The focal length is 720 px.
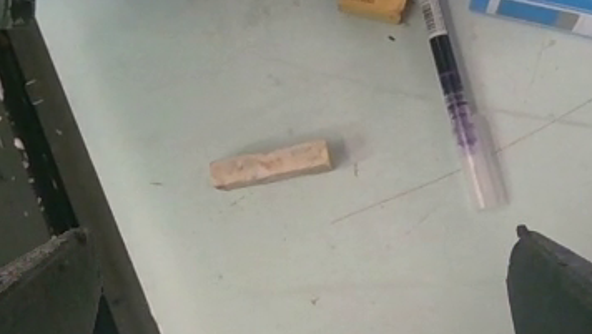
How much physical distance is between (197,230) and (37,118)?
0.331 feet

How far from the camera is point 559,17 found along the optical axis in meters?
0.327

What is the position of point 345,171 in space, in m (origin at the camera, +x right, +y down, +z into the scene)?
(0.023, 0.002, 0.337)

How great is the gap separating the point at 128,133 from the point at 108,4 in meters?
0.070

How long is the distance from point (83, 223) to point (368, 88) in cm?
15.1

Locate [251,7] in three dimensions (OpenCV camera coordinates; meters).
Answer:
(-0.022, -0.079, 0.358)

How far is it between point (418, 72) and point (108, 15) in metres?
0.158

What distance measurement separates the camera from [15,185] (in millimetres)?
351

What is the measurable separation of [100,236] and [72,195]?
0.025m

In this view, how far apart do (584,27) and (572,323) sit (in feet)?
0.827

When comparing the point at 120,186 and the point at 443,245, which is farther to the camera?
the point at 120,186

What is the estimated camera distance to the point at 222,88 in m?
0.351

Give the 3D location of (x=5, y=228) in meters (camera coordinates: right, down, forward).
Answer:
(-0.140, 0.030, 0.347)

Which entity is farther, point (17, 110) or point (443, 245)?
point (17, 110)

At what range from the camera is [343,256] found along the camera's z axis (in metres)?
0.330

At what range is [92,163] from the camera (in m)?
0.353

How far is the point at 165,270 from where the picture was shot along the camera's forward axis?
33.8cm

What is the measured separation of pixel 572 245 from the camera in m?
0.320

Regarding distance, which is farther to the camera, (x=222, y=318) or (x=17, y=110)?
(x=17, y=110)

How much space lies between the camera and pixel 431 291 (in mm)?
323

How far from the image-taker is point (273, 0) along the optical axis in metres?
0.357
